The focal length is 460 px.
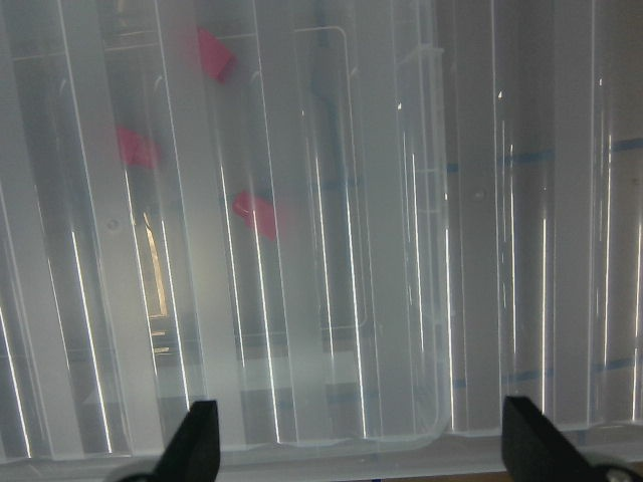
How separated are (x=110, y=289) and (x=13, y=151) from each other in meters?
0.11

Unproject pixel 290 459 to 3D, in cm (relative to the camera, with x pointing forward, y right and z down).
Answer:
(32.8, -2.6, 15.7)

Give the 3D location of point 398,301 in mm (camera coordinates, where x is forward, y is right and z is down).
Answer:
(313, 48, 43)

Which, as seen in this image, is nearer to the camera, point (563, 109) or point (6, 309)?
point (563, 109)

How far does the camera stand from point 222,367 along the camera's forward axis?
0.32 metres

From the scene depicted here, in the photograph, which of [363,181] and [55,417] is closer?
[363,181]

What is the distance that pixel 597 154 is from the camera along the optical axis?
0.29 metres

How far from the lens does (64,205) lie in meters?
0.30

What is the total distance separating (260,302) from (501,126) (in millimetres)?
194

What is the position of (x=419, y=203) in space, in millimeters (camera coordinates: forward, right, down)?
(302, 60, -22)

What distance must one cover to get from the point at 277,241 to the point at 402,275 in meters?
0.09

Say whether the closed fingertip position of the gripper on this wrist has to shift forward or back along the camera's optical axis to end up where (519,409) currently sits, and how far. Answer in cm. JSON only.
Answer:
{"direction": "back", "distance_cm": 2.5}

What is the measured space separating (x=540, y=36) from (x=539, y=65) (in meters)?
0.02

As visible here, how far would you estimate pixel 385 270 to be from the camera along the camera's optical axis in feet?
1.02

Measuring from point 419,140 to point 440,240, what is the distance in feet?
0.22

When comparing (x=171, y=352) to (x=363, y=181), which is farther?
(x=171, y=352)

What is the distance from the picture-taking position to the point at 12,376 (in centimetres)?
32.2

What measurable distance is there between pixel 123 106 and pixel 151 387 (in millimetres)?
190

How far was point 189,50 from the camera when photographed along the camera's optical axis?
288mm

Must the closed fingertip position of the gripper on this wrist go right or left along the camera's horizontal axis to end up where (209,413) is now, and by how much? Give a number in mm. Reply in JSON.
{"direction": "left", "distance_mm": 45}

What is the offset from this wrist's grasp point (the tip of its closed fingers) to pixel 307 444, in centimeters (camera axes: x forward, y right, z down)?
(17.0, -2.5, 8.7)

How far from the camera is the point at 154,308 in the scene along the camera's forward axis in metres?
0.32

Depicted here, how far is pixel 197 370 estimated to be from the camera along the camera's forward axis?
0.32m

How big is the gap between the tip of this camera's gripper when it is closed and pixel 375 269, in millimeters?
156

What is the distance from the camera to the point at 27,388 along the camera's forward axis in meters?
0.32
